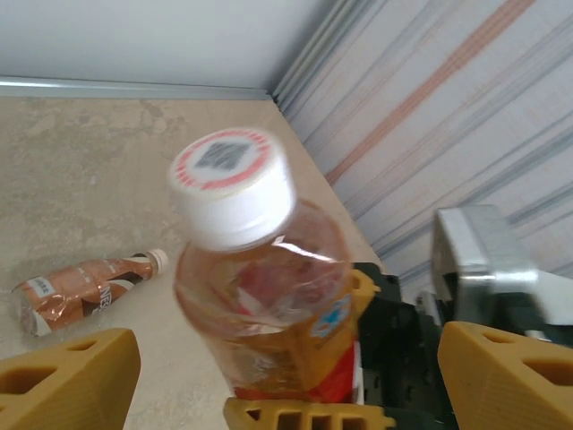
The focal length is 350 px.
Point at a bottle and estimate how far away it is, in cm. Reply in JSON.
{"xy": [56, 299], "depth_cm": 33.4}
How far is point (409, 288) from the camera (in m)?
0.804
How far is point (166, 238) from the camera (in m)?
0.505
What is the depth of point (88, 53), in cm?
59.8
